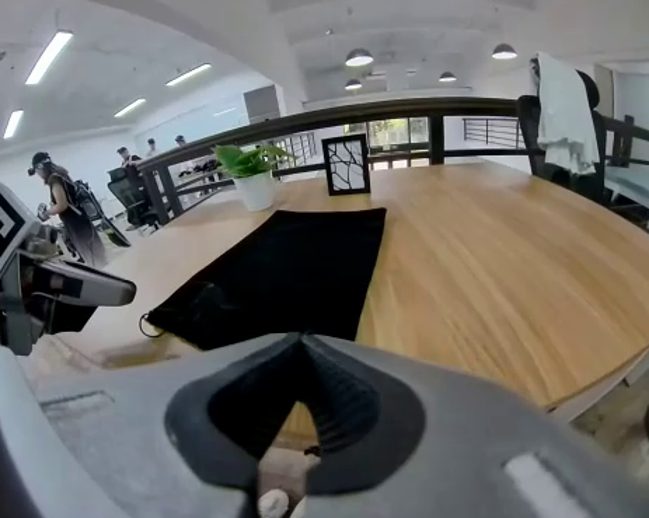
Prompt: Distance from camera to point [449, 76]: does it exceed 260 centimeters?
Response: yep

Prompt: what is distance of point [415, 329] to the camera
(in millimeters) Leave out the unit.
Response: 183

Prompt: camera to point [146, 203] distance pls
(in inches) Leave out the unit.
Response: 83.1

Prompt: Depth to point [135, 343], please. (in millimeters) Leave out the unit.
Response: 186

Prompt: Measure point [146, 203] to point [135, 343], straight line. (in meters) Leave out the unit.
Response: 2.931

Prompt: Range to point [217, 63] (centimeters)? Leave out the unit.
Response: 308.1

